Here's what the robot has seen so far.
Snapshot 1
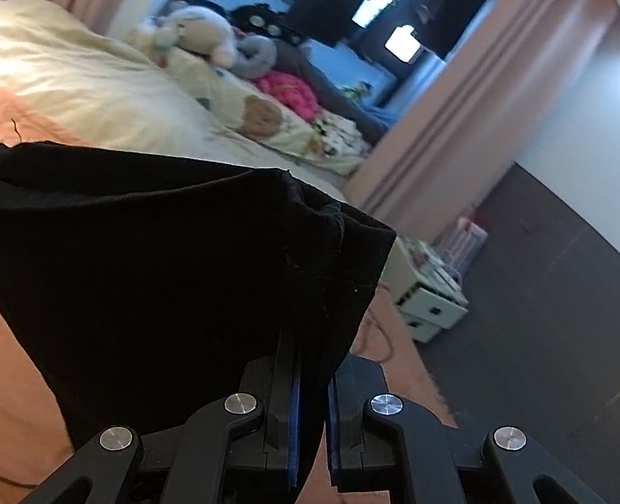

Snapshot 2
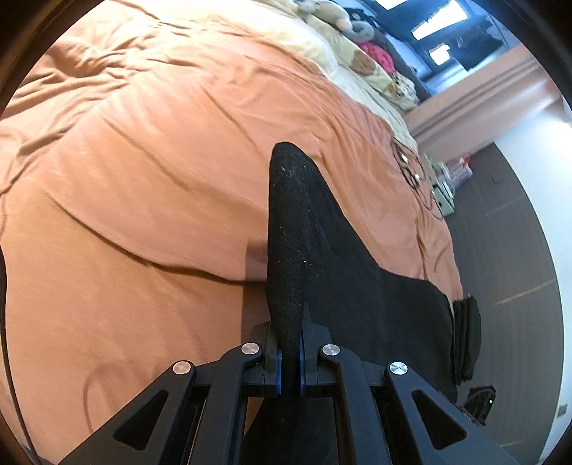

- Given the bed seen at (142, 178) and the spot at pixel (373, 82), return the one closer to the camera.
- the bed seen at (142, 178)
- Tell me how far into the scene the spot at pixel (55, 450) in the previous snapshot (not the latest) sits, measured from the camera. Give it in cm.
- 37.4 centimeters
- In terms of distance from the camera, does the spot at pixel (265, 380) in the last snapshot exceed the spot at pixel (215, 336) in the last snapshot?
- no
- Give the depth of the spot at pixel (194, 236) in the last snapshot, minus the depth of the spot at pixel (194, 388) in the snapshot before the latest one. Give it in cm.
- 5.8 centimeters
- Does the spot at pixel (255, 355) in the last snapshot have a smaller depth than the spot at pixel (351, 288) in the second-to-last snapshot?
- yes
